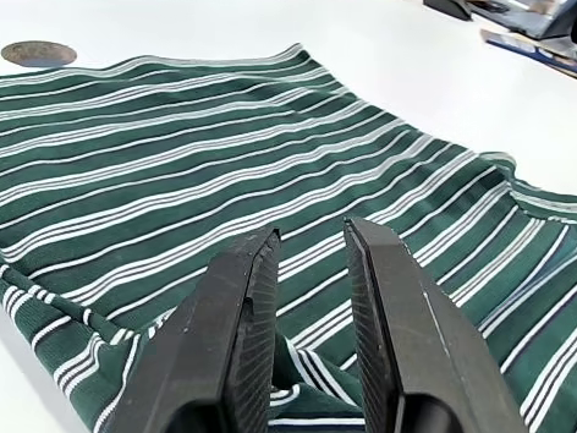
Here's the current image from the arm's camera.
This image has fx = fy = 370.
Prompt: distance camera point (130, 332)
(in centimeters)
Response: 16.0

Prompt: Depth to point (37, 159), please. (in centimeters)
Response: 22.9

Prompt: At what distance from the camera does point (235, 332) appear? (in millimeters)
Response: 61

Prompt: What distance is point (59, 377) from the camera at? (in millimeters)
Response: 140

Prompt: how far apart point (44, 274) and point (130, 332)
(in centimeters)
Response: 5.2

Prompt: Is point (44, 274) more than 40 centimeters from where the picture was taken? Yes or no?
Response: No.

